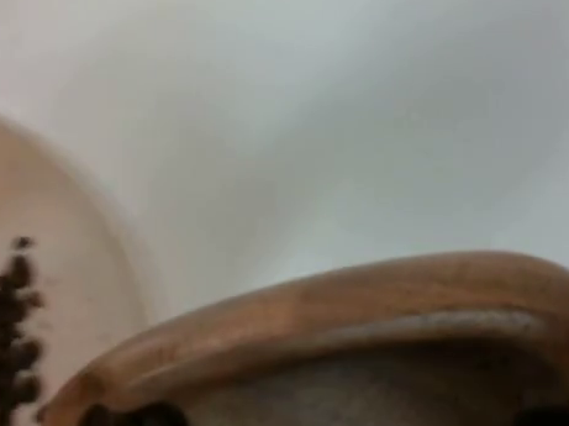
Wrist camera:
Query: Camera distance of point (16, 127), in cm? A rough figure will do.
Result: 34 centimeters
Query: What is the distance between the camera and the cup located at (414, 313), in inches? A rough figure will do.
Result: 4 inches
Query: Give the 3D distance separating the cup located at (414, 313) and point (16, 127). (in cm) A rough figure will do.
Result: 29 centimeters
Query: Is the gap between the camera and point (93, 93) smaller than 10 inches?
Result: nope
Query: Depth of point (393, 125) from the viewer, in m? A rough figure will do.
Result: 0.33 meters
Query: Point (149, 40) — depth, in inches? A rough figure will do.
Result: 14 inches
